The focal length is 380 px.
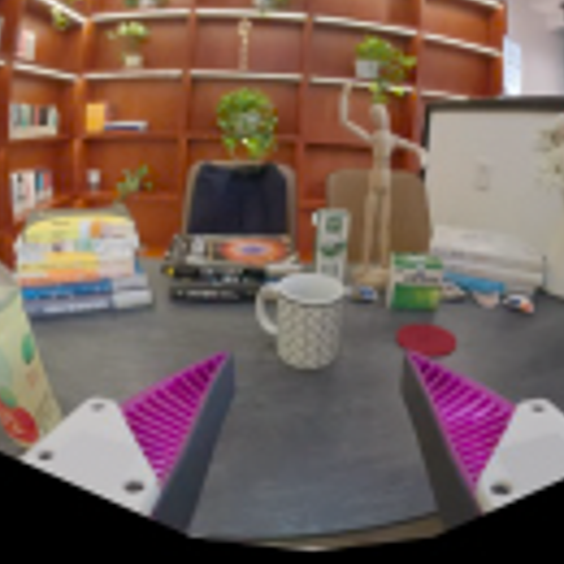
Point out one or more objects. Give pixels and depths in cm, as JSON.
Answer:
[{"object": "grey table", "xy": [305, 453], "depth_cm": 32.6}]

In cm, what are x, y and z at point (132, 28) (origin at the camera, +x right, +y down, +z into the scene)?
(-106.9, -163.0, 198.3)

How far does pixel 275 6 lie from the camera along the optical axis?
2053mm

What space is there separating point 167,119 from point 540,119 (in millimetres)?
2352

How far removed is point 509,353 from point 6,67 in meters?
2.30

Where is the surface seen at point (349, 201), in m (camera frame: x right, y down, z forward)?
(0.226, -0.267, 1.242)

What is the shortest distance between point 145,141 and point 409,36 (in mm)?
2106

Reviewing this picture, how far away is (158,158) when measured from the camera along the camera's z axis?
99.63 inches

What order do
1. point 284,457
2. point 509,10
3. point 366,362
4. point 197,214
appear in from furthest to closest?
point 509,10, point 197,214, point 366,362, point 284,457

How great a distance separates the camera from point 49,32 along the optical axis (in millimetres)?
1808

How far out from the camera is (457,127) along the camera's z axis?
1220mm

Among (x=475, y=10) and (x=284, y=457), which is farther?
(x=475, y=10)

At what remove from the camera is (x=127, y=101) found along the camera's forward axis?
7.677 feet

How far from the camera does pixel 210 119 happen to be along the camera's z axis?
96.74 inches

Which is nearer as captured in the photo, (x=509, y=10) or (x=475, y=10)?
(x=509, y=10)

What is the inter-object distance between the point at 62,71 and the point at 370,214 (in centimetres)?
242.1

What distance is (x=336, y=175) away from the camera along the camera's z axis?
4.038 feet

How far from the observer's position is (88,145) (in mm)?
2440
